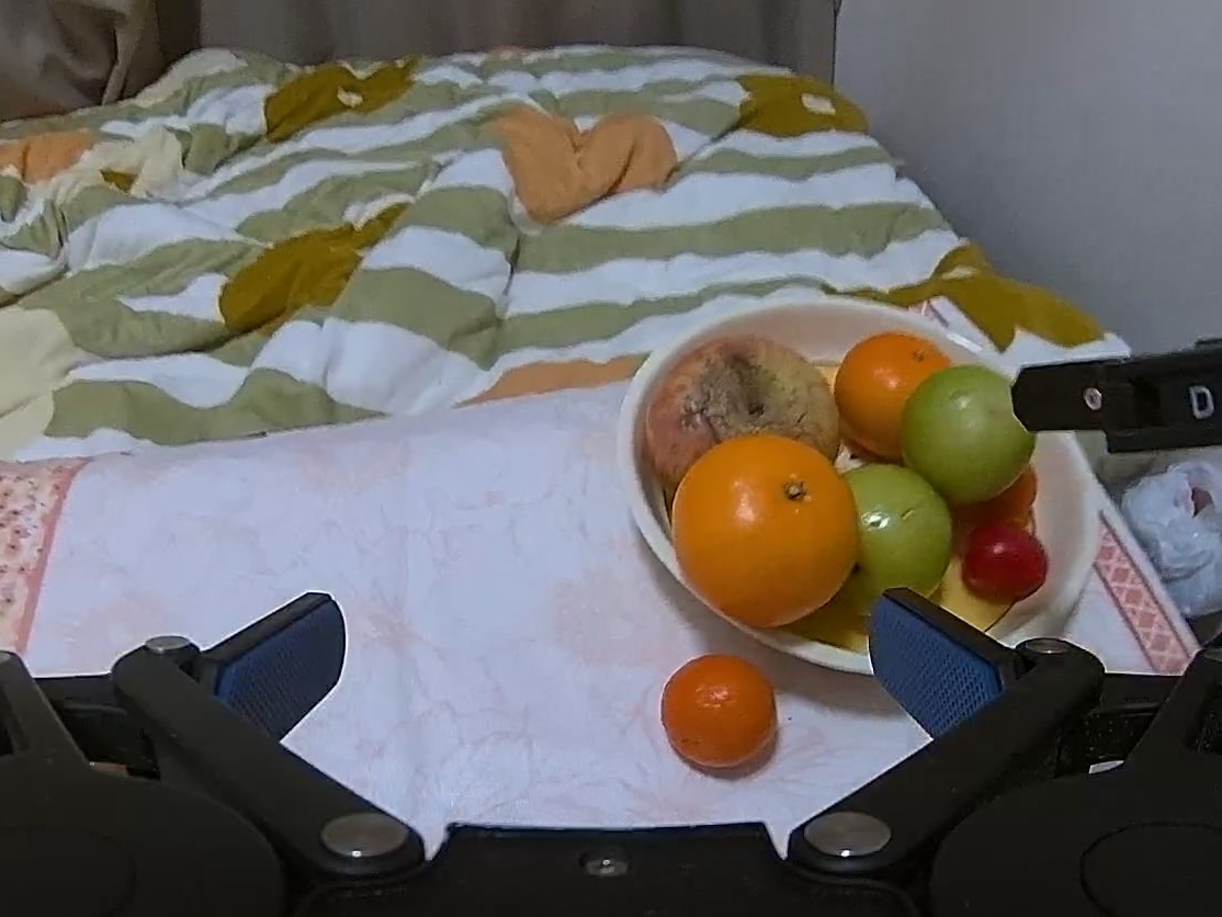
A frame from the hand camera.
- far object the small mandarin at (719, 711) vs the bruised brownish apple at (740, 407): bruised brownish apple
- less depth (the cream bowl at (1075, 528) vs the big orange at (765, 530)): big orange
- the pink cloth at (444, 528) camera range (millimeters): 321
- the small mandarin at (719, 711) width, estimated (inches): 1.4
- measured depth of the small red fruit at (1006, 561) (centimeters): 28.2
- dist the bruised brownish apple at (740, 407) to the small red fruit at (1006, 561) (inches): 4.7
